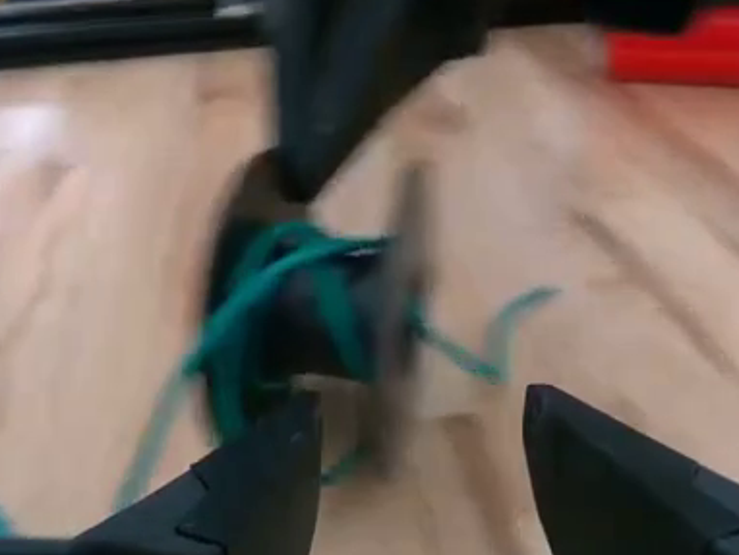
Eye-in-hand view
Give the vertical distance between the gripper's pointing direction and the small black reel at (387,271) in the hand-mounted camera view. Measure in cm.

Up by 1.8 centimetres.

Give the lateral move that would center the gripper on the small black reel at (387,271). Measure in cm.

Left by 0.7 centimetres.

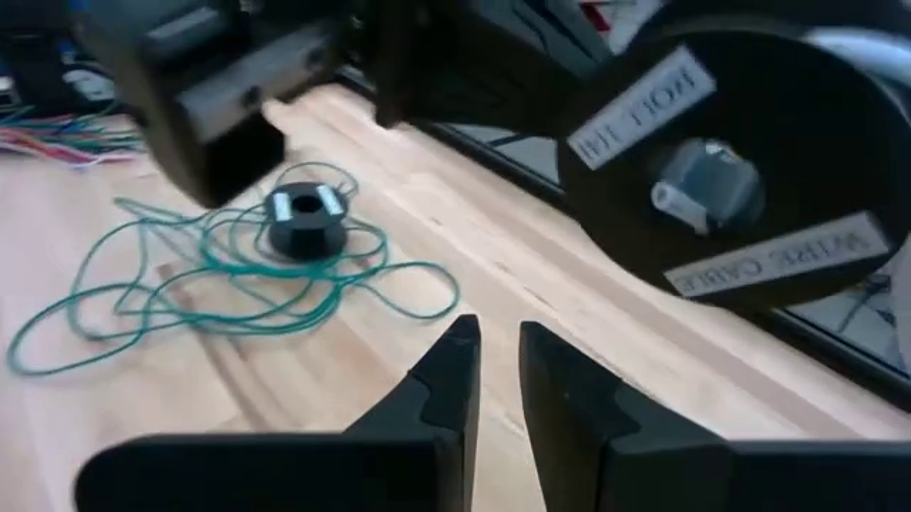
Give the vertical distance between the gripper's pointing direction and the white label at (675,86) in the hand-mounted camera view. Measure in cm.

Up by 5.6 centimetres.

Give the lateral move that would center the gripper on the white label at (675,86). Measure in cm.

Right by 3.1 centimetres.

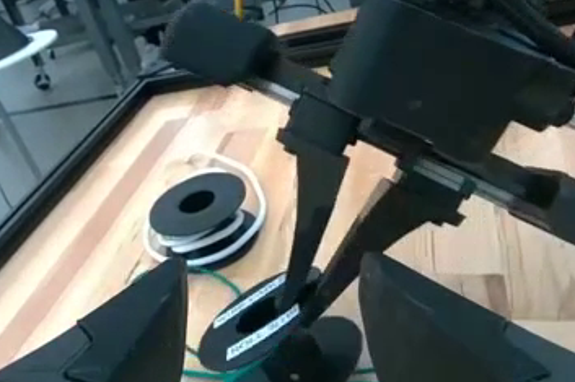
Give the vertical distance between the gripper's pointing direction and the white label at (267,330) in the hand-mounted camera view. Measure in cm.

Down by 7.9 centimetres.

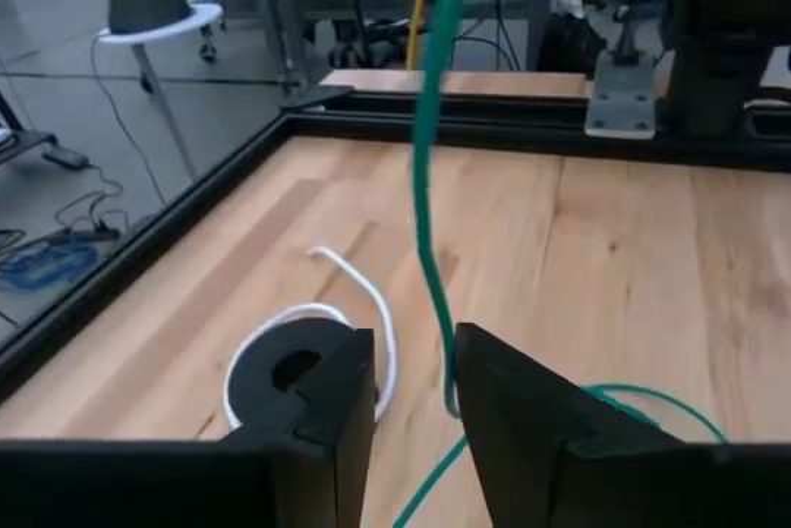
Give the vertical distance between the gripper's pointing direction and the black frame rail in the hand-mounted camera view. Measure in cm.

Up by 2.6 centimetres.

